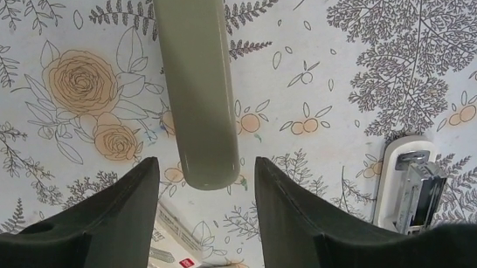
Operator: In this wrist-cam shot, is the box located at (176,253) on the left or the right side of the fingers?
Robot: Left, I think.
